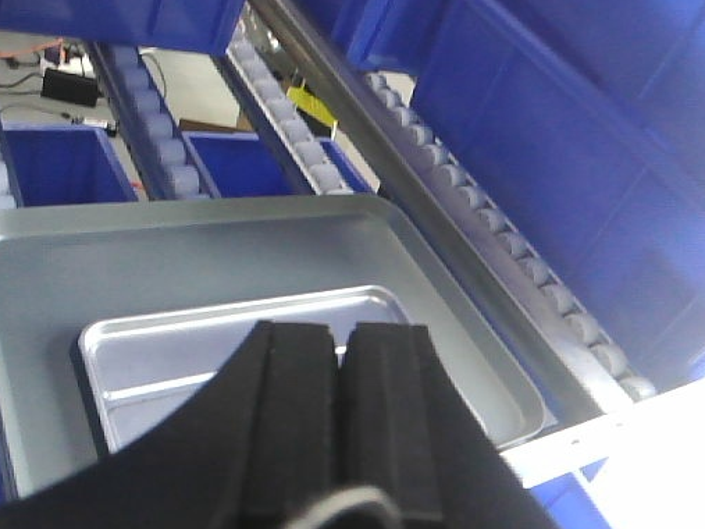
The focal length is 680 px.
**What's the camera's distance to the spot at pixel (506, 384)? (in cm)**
The range from the camera to the spot at pixel (506, 384) is 51.2 centimeters.

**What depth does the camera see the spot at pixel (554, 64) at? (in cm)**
The range from the camera to the spot at pixel (554, 64) is 61.7 centimeters.

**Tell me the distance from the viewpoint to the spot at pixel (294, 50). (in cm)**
Seen from the camera, the spot at pixel (294, 50) lies at a depth of 79.9 centimeters.

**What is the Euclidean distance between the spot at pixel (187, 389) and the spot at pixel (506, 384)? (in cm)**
The spot at pixel (506, 384) lies at a distance from the spot at pixel (187, 389) of about 24.0 centimeters.

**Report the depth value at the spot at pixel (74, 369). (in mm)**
The spot at pixel (74, 369) appears at a camera distance of 369 millimeters.

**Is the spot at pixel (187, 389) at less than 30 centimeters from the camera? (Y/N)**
N.

